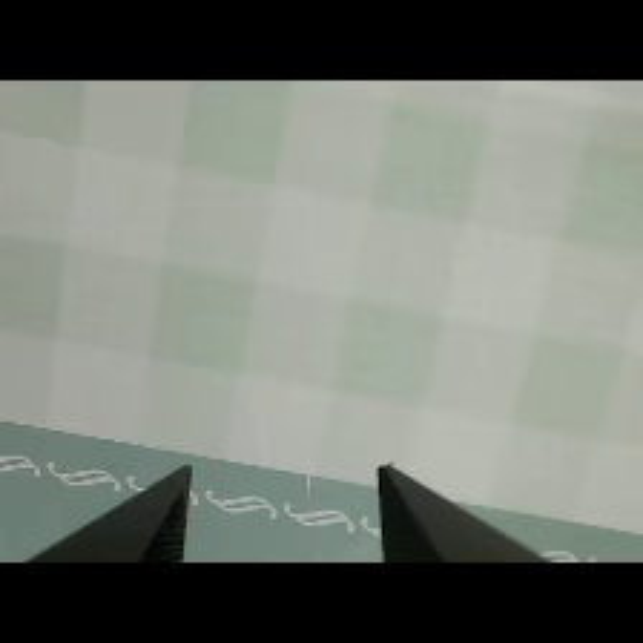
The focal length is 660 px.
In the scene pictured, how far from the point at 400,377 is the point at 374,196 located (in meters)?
0.080

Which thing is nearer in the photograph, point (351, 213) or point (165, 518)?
point (165, 518)

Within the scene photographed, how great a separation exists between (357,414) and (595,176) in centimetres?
14.2

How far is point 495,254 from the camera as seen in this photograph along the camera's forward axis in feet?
0.931

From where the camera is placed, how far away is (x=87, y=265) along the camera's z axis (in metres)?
0.284

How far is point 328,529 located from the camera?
0.304m

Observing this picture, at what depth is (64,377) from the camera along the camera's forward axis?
293 millimetres

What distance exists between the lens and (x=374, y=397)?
0.295m

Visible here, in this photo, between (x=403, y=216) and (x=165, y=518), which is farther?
(x=403, y=216)

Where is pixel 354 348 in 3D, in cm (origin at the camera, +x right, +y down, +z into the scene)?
(3.3, -0.4, 29.1)

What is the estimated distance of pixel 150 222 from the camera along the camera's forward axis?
0.922 feet

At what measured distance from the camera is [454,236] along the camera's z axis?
28.3cm

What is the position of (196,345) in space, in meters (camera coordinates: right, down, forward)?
(-0.036, -0.005, 0.291)

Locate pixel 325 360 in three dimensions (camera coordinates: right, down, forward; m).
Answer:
(0.021, 0.001, 0.292)

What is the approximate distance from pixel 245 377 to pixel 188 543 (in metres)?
0.083

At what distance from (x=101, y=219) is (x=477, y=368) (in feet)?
0.578

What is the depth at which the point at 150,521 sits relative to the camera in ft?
0.506

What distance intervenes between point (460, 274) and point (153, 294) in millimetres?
134

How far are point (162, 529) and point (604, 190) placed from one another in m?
0.232

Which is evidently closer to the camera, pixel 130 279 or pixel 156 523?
pixel 156 523

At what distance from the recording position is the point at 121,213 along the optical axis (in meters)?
0.281
